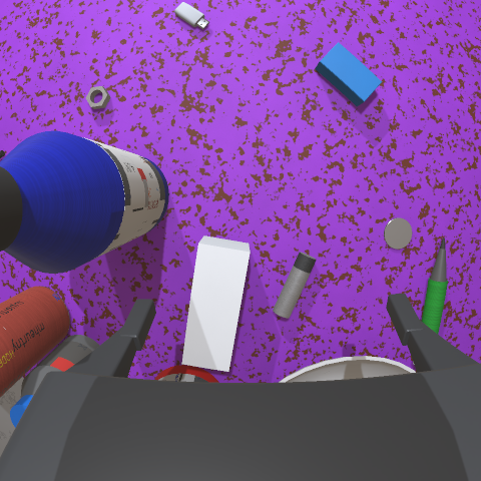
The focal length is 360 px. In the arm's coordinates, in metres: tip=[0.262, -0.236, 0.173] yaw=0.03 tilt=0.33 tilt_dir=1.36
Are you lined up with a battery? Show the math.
Battery: pixel (294, 285)
Spot straight below the gripper: (256, 253)
Gap right in the image ~ 0.026 m
Gap up in the image ~ -0.023 m
Image right, in the arm's axes = (cos(yaw), sin(yaw)) = (cos(0.03), sin(0.03)) = (1.000, 0.030)
Image up, in the arm's axes = (-sin(yaw), cos(yaw)) = (-0.030, 1.000)
Move = gap right * image right + gap up * image up = 0.026 * (1.000, 0.030) + (-0.023) * (-0.030, 1.000) = (0.027, -0.022) m
Goal = tip + move = (0.262, -0.236) + (0.027, -0.022) = (0.289, -0.258) m
Distance to move = sqrt(0.027**2 + (-0.022)**2) = 0.035 m
Lined up (within 0.02 m)? 0.035 >= 0.02, so no
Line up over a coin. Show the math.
Coin: pixel (398, 232)
Spot straight below the gripper: (256, 253)
Gap right in the image ~ 0.114 m
Gap up in the image ~ 0.013 m
Image right, in the arm's axes = (cos(yaw), sin(yaw)) = (cos(0.03), sin(0.03)) = (1.000, 0.030)
Image up, in the arm's axes = (-sin(yaw), cos(yaw)) = (-0.030, 1.000)
Move = gap right * image right + gap up * image up = 0.114 * (1.000, 0.030) + 0.013 * (-0.030, 1.000) = (0.114, 0.016) m
Goal = tip + move = (0.262, -0.236) + (0.114, 0.016) = (0.376, -0.220) m
Distance to move = sqrt(0.114**2 + 0.016**2) = 0.115 m
Lined up already (within 0.02 m)? 0.115 >= 0.02, so no
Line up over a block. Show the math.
Block: pixel (215, 303)
Spot straight below the gripper: (256, 253)
Gap right in the image ~ -0.030 m
Gap up in the image ~ -0.026 m
Image right, in the arm's axes = (cos(yaw), sin(yaw)) = (cos(0.03), sin(0.03)) = (1.000, 0.030)
Image up, in the arm's axes = (-sin(yaw), cos(yaw)) = (-0.030, 1.000)
Move = gap right * image right + gap up * image up = -0.030 * (1.000, 0.030) + (-0.026) * (-0.030, 1.000) = (-0.029, -0.027) m
Goal = tip + move = (0.262, -0.236) + (-0.029, -0.027) = (0.233, -0.263) m
Distance to move = sqrt((-0.029)**2 + (-0.027)**2) = 0.040 m
Lined up already (within 0.02 m)? 0.040 >= 0.02, so no
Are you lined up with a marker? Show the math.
Marker: pixel (436, 292)
Spot straight below the gripper: (256, 253)
Gap right in the image ~ 0.146 m
Gap up in the image ~ -0.035 m
Image right, in the arm's axes = (cos(yaw), sin(yaw)) = (cos(0.03), sin(0.03)) = (1.000, 0.030)
Image up, in the arm's axes = (-sin(yaw), cos(yaw)) = (-0.030, 1.000)
Move = gap right * image right + gap up * image up = 0.146 * (1.000, 0.030) + (-0.035) * (-0.030, 1.000) = (0.147, -0.031) m
Goal = tip + move = (0.262, -0.236) + (0.147, -0.031) = (0.409, -0.267) m
Distance to move = sqrt(0.147**2 + (-0.031)**2) = 0.150 m
Lined up (within 0.02 m)? 0.150 >= 0.02, so no
